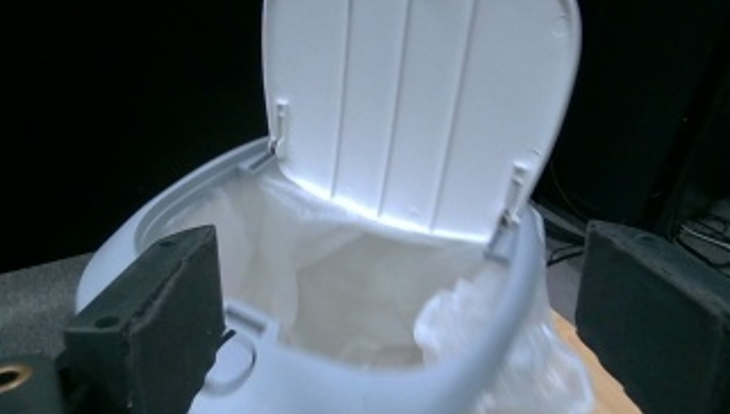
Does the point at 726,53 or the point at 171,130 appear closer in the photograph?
the point at 171,130

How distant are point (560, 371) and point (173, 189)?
0.731ft

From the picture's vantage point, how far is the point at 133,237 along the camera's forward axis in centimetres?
22.9

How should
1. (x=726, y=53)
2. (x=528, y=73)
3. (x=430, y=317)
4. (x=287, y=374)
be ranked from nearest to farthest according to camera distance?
(x=287, y=374)
(x=528, y=73)
(x=430, y=317)
(x=726, y=53)

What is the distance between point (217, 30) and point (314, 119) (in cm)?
91.3

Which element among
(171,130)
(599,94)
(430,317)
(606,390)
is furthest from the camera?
(599,94)

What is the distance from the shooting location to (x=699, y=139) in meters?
1.384

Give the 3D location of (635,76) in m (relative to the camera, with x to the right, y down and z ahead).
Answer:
(0.771, -0.373, 1.418)

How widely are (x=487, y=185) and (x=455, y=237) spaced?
0.036 metres

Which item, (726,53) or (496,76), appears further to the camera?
(726,53)

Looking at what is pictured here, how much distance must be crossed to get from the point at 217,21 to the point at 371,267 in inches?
37.26

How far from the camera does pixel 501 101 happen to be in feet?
0.776

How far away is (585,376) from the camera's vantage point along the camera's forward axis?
0.815 feet

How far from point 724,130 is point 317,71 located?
1549 mm

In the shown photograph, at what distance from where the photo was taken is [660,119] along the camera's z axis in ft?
4.613

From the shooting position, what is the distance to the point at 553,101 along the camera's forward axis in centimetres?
22.4

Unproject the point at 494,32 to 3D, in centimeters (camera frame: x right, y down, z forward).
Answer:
(5.9, -7.9, 22.6)

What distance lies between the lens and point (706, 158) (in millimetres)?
1449

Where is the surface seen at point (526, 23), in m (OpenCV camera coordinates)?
(0.070, -0.080, 0.217)

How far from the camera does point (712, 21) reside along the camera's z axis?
1231 millimetres

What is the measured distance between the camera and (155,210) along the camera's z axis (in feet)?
0.833

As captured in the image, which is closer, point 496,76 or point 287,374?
point 287,374

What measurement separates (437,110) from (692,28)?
53.26 inches
